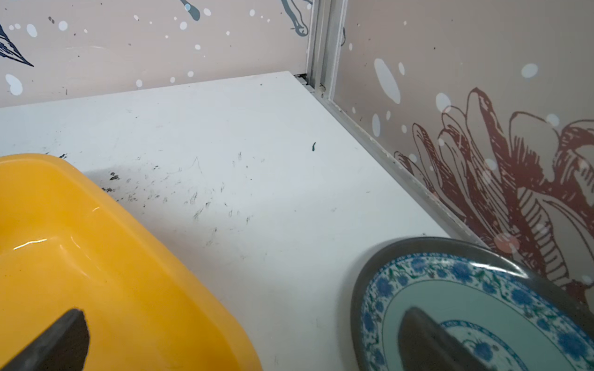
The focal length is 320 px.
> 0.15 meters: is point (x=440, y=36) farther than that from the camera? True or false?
true
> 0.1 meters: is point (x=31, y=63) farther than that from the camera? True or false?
true
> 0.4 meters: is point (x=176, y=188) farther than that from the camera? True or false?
false
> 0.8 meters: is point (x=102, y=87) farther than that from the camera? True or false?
false
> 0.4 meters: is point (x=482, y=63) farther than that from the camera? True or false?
false
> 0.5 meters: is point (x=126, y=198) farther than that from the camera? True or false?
false
